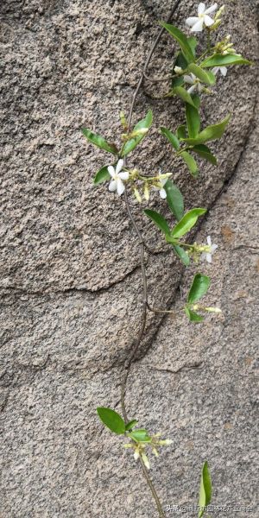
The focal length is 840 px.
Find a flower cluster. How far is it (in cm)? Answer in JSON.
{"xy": [144, 445], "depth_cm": 65.8}
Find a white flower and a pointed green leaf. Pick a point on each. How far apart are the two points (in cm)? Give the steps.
White flower: at (117, 178), depth ~ 60.7 cm
Pointed green leaf: at (205, 489), depth ~ 65.2 cm
Gap in the image plane ~ 24.8 cm
Depth gap = 65.2 - 60.7 = 4.5 cm
Straight-line distance = sqrt(gap in the image plane**2 + depth gap**2) = sqrt(24.8**2 + 4.5**2) = 25.2 cm
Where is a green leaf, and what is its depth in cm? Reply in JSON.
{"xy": [224, 60], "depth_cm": 64.3}
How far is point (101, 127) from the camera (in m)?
0.652
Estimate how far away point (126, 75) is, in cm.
65.3
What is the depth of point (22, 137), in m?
0.634
